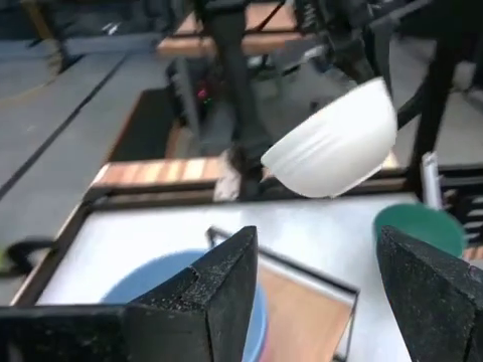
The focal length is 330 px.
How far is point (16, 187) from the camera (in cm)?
226.5
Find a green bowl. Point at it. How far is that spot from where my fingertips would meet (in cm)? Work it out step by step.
Where the fingertips would meet: at (318, 242), depth ≈ 11.0 cm
Green bowl: at (429, 224), depth ≈ 60.5 cm
Forward = object depth − fingertip depth = 60.5 − 11.0 = 49.5 cm
Right of the fingertips ≈ 25.3 cm
Down from the fingertips ≈ 5.5 cm
Distance = √(forward² + right² + down²) = √(49.5² + 25.3² + 5.5²) = 55.9 cm
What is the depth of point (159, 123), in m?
2.960
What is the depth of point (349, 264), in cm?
60.6
